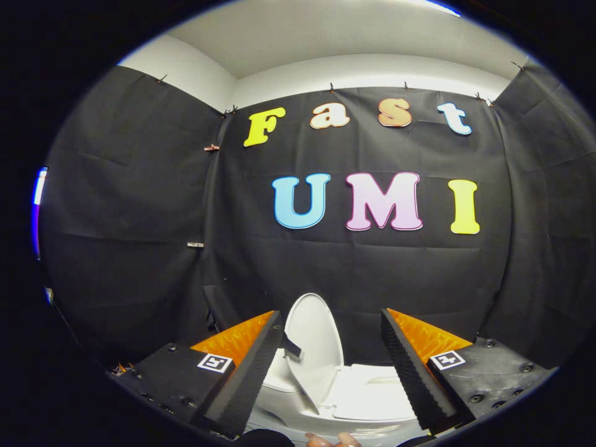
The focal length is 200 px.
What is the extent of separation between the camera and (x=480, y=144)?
2.449 ft

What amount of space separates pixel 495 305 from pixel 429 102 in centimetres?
151.4

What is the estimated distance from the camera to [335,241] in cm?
93.0

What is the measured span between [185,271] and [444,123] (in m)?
1.826

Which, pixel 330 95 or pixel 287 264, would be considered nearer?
pixel 287 264

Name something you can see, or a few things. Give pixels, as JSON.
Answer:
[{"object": "white toilet", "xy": [365, 397]}, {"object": "raised toilet lid", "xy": [313, 348]}]

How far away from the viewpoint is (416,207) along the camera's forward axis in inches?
32.53

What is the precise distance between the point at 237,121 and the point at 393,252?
149.7 cm

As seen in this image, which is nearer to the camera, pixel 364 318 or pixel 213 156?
pixel 364 318

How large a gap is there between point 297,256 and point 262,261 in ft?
0.660

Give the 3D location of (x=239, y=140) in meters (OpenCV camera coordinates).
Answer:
(-0.425, -0.655, 1.277)

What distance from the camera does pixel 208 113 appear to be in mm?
1263

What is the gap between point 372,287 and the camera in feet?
2.772

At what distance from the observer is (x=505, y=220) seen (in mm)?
644

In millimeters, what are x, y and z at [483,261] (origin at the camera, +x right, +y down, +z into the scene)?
(897, 210, 674)

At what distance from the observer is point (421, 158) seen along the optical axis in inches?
33.96

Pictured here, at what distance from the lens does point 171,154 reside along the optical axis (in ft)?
3.229

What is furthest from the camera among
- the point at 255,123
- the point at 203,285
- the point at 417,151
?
the point at 255,123
